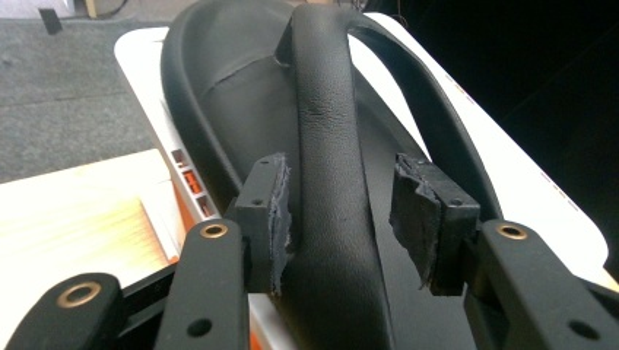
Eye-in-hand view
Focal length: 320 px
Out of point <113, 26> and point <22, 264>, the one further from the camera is point <113, 26>.
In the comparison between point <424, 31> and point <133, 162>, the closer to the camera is point <133, 162>.
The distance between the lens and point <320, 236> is 94 millimetres.
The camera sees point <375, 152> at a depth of 199 millimetres.
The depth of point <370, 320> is 88 millimetres.
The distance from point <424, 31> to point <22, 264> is 1322 millimetres.
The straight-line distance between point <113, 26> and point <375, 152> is 1467 millimetres.
